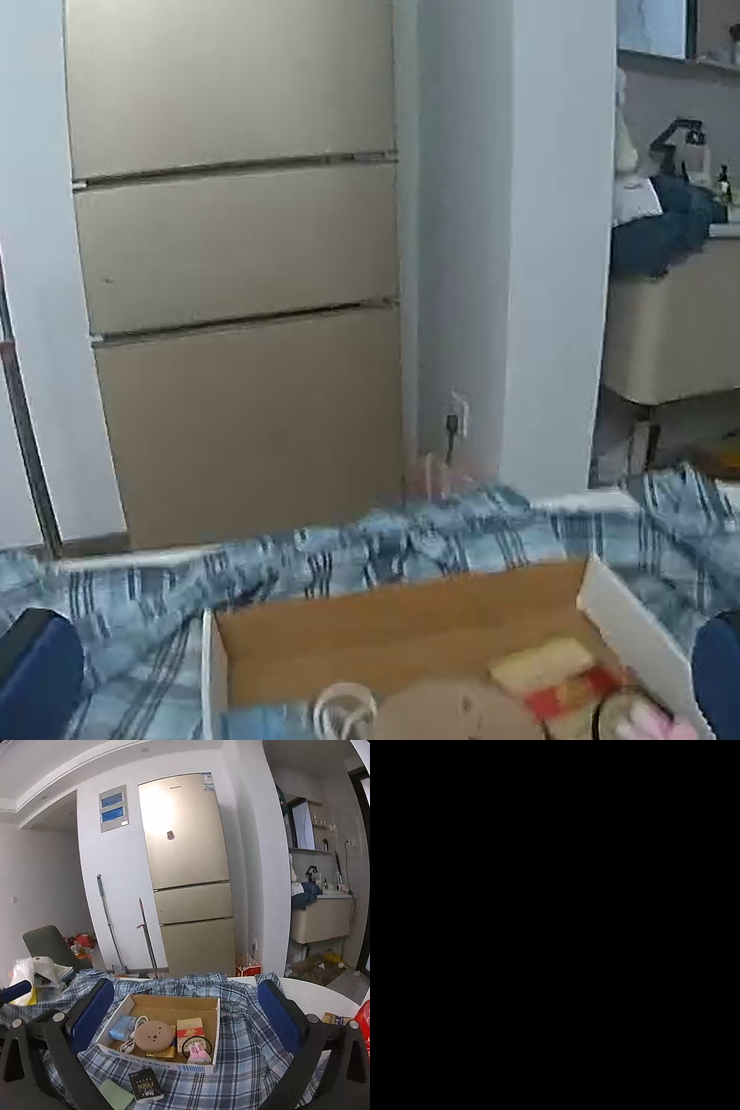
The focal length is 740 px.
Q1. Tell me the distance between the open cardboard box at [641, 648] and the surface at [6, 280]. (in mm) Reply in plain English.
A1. Around 1512 millimetres, point to point.

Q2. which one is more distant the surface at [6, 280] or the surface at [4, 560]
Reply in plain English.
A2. The surface at [6, 280], by depth.

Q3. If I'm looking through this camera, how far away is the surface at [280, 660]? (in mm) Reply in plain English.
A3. 405 millimetres or so.

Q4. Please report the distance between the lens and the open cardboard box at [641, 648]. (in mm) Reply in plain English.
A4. The open cardboard box at [641, 648] sits about 374 millimetres away.

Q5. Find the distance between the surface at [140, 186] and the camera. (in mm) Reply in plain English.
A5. I'd estimate 1061 millimetres.

